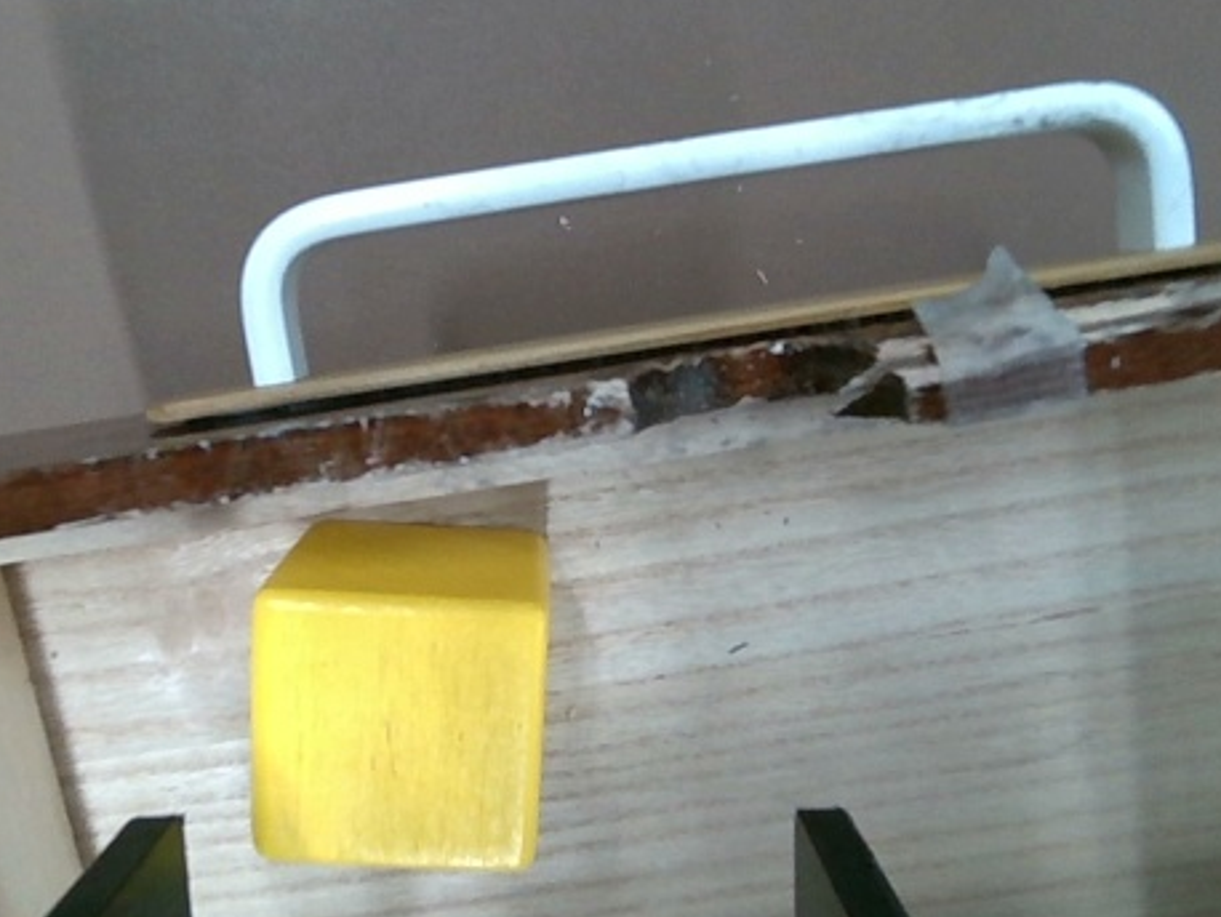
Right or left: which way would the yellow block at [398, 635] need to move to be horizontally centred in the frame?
Right

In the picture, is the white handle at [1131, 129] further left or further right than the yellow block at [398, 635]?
Right

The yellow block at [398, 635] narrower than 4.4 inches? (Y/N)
Y

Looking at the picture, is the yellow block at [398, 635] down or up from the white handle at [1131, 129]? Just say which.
Down

